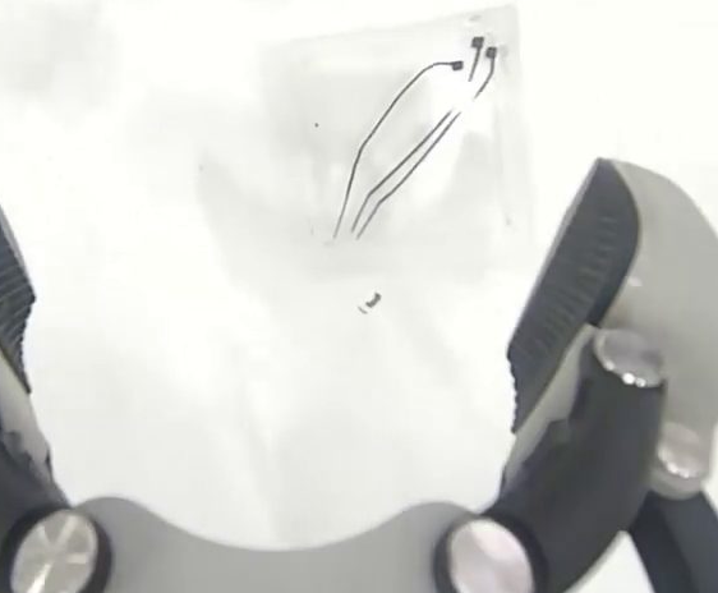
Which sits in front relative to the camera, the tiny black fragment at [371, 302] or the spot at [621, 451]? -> The spot at [621, 451]
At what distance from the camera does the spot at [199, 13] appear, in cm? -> Approximately 22.9 cm
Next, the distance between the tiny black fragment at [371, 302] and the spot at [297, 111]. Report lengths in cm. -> Approximately 9.1 cm
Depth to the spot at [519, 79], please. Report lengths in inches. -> Approximately 9.0 in
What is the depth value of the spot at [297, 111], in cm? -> Approximately 23.9 cm
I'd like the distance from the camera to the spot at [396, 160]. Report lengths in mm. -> Approximately 243 mm
